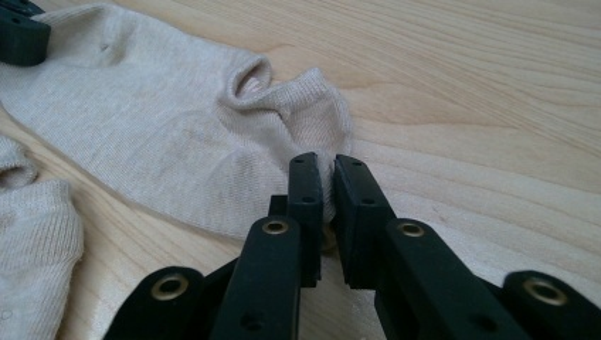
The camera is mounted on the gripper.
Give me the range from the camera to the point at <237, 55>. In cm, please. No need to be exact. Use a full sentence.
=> From the lens, the point at <237, 55> is about 14 cm away.
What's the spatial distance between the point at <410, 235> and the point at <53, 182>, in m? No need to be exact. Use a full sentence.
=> The direct distance between the point at <410, 235> and the point at <53, 182> works out to 0.12 m.
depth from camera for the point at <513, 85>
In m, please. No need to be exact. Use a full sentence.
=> The camera sees the point at <513, 85> at a depth of 0.14 m.
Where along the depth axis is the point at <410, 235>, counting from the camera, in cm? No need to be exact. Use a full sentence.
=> The camera sees the point at <410, 235> at a depth of 7 cm.
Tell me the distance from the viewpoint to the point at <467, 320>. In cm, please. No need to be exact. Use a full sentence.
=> Along the camera's viewing axis, the point at <467, 320> is 5 cm out.
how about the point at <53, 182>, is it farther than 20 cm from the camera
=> no
